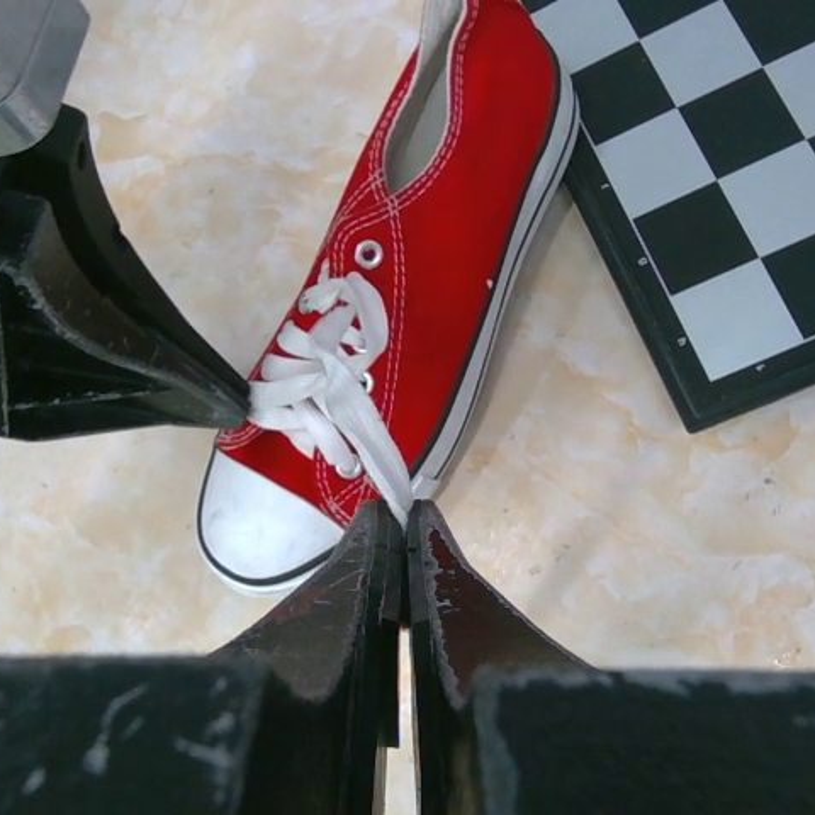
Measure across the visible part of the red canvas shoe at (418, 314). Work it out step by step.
Physical size ≈ 7.5 cm
Opposite edges: (314, 265), (490, 349)
Size in the image = √((490 - 314)² + (349 - 265)²) = 195 px
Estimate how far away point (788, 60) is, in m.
0.286
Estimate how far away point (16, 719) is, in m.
0.032
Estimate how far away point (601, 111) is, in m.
0.302
